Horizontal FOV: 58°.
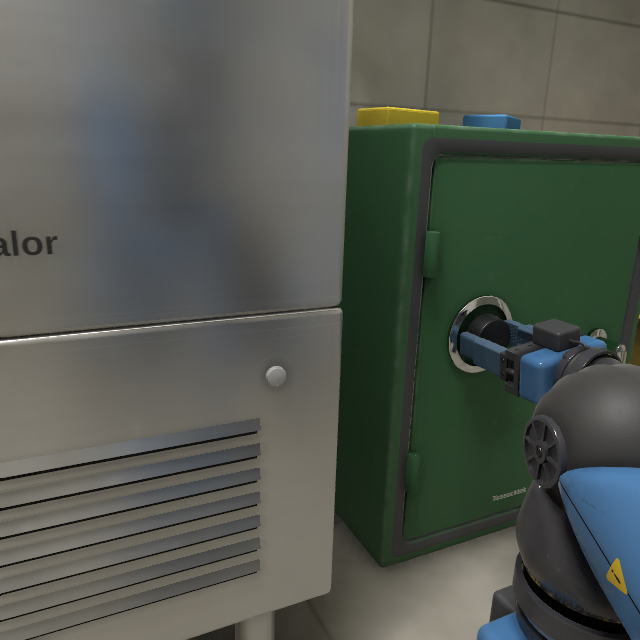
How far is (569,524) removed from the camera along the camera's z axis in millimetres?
246

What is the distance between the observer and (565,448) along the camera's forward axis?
0.236 metres

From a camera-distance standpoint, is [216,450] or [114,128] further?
[216,450]

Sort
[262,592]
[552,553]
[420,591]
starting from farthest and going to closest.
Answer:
[420,591]
[262,592]
[552,553]

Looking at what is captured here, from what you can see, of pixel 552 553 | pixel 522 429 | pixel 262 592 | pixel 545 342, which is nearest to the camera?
pixel 552 553

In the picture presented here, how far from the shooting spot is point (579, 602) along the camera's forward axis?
9.65 inches

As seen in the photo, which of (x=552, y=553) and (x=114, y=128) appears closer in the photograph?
(x=552, y=553)

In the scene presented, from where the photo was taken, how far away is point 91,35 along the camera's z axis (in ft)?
1.094

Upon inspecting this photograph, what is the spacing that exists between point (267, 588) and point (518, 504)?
18.50 inches

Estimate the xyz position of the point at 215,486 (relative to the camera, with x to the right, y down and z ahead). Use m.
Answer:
(-0.082, 0.130, 0.447)

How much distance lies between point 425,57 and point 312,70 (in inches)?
29.00

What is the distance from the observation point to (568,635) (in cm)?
25.2

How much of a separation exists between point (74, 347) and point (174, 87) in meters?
0.180

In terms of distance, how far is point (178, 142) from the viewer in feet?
1.214

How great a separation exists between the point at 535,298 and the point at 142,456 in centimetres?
52.9

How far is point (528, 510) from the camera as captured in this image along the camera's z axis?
26.0 cm

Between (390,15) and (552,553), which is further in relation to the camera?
(390,15)

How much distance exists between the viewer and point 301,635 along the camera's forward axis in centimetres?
63.7

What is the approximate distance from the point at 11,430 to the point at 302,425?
8.32 inches

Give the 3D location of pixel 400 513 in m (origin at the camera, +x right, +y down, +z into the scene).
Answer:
(0.102, 0.246, 0.728)

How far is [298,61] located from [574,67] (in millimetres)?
1030

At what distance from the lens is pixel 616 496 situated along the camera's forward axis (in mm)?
209

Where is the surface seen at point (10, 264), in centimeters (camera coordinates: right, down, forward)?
(-18.8, -3.4, 34.7)
